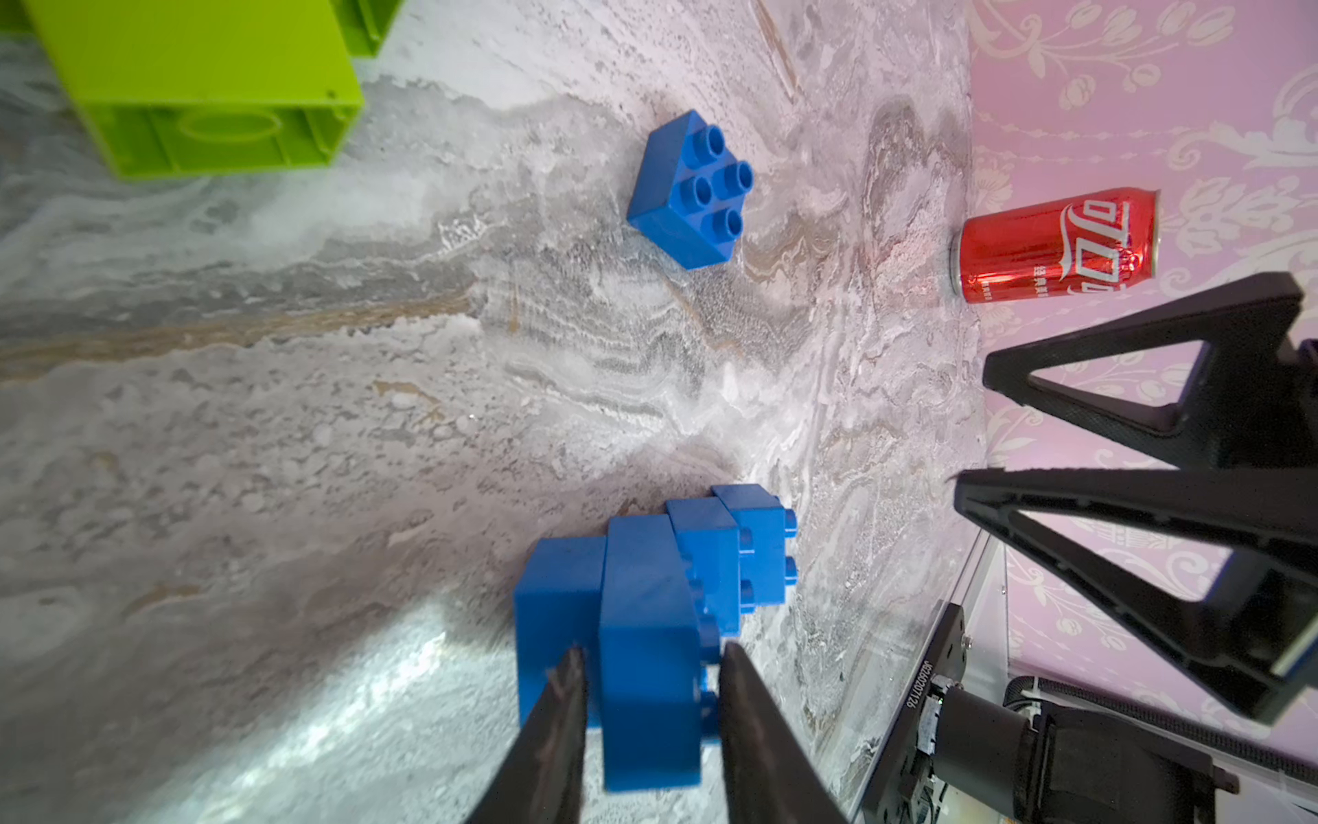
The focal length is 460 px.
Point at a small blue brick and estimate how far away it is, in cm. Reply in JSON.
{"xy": [707, 530], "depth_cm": 13.5}
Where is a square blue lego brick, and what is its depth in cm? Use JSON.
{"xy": [692, 184], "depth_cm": 13.5}
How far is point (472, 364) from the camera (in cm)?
11.7
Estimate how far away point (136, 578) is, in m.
0.079
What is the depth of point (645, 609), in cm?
9.3
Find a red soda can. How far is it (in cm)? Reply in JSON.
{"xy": [1078, 244], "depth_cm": 31.7}
